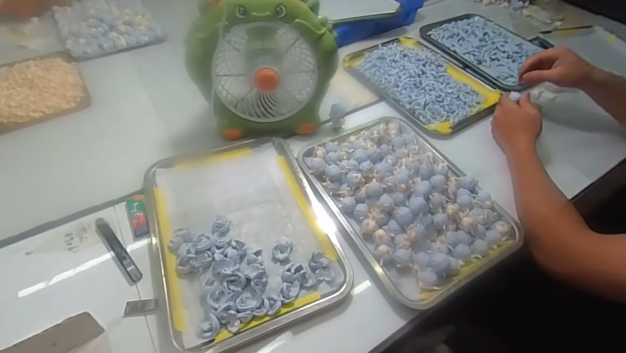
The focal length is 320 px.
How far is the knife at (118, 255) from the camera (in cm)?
48.3
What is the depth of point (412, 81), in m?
0.784
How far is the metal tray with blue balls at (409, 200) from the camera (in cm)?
55.2
